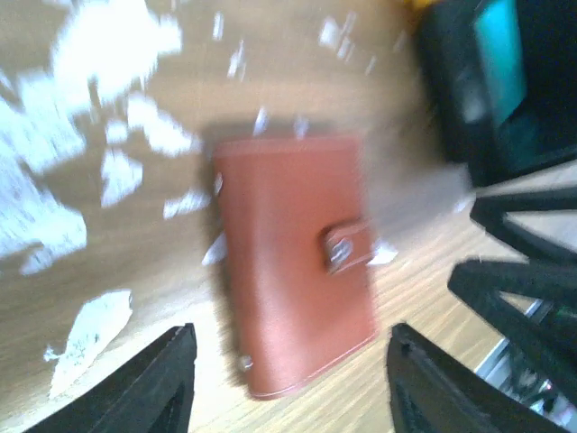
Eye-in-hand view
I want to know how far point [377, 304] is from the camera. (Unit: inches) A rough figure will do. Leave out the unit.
8
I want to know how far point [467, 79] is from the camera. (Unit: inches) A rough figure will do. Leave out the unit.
8
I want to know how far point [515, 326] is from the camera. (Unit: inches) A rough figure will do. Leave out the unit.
5
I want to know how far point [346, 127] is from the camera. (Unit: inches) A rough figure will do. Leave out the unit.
8
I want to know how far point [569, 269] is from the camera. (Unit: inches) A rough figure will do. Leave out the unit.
5
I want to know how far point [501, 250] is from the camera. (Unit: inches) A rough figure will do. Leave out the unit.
13
